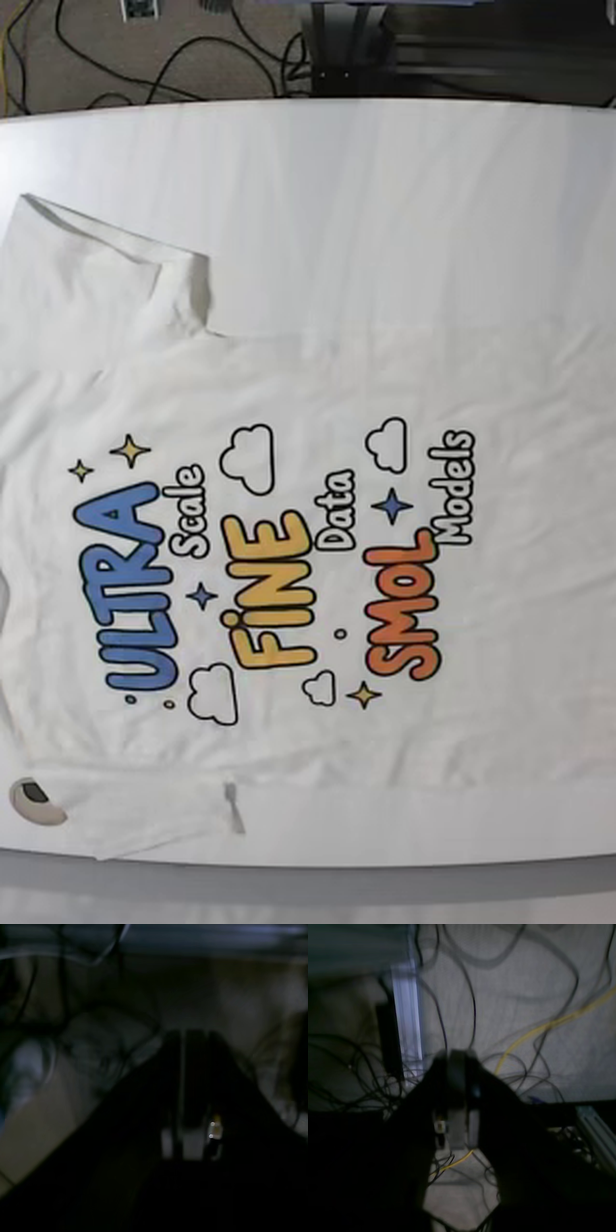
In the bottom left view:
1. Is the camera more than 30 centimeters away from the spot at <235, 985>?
yes
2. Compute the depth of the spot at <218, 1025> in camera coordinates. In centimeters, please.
69 centimeters
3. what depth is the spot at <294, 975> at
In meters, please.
0.60 meters
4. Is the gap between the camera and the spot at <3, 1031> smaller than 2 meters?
yes
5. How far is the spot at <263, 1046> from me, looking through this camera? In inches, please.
27 inches
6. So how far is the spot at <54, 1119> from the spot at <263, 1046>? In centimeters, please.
64 centimeters
